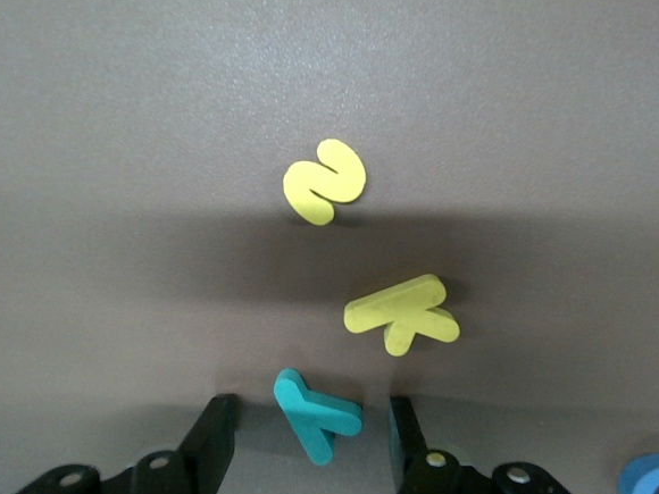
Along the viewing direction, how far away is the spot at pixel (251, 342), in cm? 14.8 centimeters.
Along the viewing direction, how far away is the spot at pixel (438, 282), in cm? 13.6 centimeters.
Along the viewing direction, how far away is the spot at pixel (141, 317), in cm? 14.7 centimeters.
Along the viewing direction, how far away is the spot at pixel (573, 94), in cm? 13.0 centimeters.
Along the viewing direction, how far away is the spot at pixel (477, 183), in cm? 13.6 centimeters.
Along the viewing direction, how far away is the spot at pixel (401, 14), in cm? 12.7 centimeters.
